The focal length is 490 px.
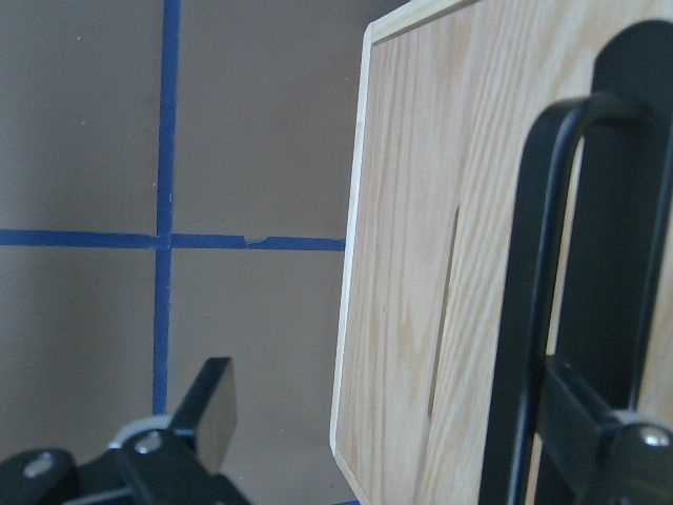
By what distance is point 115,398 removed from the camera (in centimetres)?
34.0

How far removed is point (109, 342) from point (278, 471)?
0.558 ft

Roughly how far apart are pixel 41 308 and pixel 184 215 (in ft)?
0.349

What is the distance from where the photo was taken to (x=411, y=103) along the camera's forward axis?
281 millimetres

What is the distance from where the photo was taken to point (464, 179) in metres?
0.231

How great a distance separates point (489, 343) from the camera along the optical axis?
0.214 meters

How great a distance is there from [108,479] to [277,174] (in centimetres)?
26.9

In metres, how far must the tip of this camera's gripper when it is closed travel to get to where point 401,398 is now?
0.138

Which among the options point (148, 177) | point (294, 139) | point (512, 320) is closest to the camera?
point (512, 320)

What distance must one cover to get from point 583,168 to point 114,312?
0.296m

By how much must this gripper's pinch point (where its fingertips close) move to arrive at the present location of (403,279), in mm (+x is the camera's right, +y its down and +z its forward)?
(22, -22, 128)

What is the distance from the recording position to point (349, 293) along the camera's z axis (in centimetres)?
36.6

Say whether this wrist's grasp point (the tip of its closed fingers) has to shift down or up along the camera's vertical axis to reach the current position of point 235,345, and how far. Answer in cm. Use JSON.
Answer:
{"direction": "down", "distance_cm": 3.1}

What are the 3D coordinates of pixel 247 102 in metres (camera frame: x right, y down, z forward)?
(-0.065, -0.099, 0.328)

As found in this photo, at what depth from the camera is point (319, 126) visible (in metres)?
0.349

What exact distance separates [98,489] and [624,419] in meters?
0.113

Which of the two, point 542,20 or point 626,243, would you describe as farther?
point 542,20

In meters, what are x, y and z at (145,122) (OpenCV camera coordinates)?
(-0.126, -0.081, 0.310)

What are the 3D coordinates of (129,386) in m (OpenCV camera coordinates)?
(-0.150, 0.094, 0.342)

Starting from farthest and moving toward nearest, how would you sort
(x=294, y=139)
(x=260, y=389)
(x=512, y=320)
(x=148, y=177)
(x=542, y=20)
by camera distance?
(x=260, y=389) → (x=294, y=139) → (x=148, y=177) → (x=542, y=20) → (x=512, y=320)

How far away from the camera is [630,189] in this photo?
0.138 m

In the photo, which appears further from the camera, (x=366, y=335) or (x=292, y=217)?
(x=292, y=217)

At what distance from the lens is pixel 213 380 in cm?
12.8

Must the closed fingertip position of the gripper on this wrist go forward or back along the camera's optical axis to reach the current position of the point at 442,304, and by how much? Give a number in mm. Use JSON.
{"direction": "forward", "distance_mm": 88}

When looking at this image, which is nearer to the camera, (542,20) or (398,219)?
(542,20)

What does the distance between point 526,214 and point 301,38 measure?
253 mm

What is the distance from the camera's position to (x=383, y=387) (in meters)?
0.310
